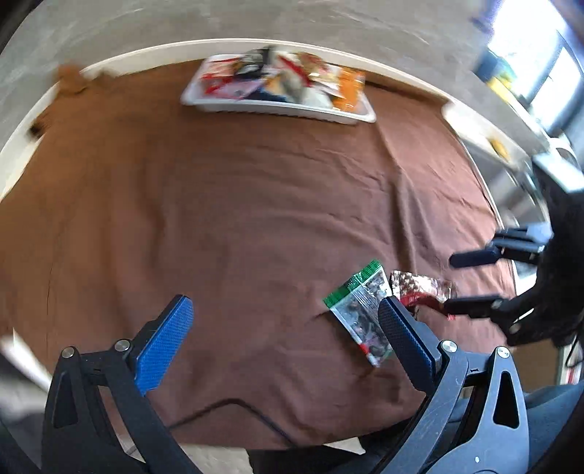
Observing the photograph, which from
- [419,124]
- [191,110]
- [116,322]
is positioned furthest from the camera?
[419,124]

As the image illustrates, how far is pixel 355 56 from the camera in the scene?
1.117 ft

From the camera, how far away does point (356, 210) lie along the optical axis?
229 millimetres

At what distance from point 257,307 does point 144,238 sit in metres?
0.12

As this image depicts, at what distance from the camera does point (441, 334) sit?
189 millimetres

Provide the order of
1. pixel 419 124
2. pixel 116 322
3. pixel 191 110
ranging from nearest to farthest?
pixel 116 322
pixel 191 110
pixel 419 124

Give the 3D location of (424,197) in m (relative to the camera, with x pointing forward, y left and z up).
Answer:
(0.262, -0.183, 0.054)

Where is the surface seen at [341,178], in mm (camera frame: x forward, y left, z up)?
(246, -61, 66)

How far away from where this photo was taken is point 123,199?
193 millimetres

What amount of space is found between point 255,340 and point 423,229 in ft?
0.72

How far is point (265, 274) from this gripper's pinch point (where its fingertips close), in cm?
5.9

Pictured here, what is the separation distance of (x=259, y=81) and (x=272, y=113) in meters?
0.07

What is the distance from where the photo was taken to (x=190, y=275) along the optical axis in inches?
6.94

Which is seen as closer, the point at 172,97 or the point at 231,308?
the point at 231,308

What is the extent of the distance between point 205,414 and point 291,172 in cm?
24.6

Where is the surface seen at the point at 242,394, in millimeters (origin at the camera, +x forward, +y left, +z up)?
(142, 35, -122)

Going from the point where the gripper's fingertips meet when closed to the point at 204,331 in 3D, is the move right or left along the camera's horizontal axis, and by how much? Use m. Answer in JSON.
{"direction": "left", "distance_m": 0.066}

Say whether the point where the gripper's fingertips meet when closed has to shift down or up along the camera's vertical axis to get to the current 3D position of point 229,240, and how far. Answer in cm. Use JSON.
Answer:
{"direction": "up", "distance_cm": 3.2}

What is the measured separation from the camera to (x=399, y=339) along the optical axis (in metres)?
0.08

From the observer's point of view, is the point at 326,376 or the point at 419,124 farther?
the point at 419,124

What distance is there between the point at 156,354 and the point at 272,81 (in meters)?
0.36

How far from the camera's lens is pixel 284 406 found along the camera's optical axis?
0.14 metres

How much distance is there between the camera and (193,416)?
126 mm

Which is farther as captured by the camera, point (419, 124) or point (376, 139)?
point (419, 124)

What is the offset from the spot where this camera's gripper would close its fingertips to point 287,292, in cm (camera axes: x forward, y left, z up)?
(5.2, 0.0, -1.1)

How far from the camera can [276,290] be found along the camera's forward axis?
0.18 meters

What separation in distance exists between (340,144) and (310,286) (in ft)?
0.63
